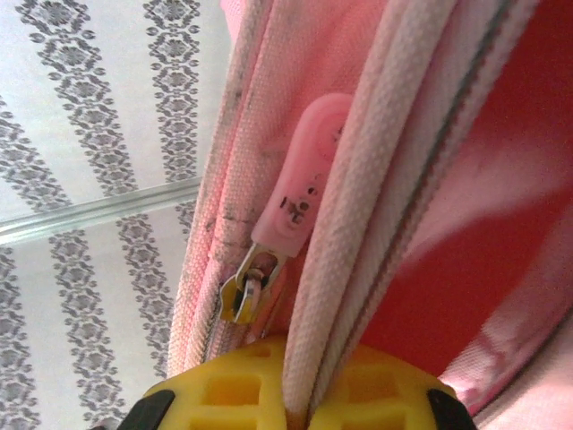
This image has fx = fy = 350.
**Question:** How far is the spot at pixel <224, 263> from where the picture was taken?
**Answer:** It's roughly 7.4 centimeters from the lens.

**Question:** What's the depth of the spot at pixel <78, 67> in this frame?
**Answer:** About 46.6 centimeters.

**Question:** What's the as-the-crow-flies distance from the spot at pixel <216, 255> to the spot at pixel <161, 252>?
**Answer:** Best guess: 76.3 centimeters.

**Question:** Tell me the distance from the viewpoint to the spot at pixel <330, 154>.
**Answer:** The camera is 6.6 centimeters from the spot at pixel <330, 154>.

